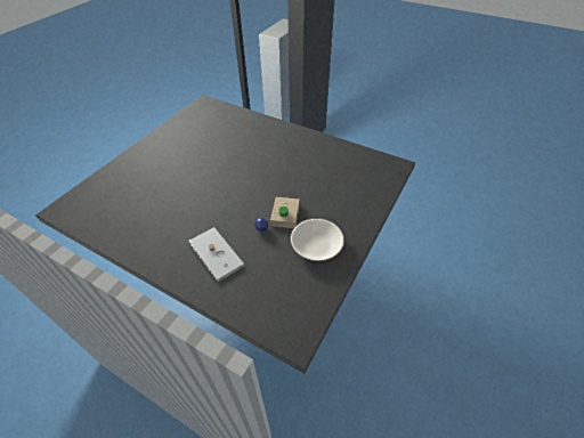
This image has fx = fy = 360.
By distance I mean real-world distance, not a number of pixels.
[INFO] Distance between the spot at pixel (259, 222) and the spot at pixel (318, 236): 16.9 cm
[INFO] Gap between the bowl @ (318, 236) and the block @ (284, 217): 1.7 cm
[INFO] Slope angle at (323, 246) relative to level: 1 degree
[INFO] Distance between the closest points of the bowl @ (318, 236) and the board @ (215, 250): 13.5 cm
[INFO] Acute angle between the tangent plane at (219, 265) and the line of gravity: 89 degrees
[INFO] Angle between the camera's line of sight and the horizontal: 48 degrees
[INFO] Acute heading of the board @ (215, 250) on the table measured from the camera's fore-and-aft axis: 37 degrees
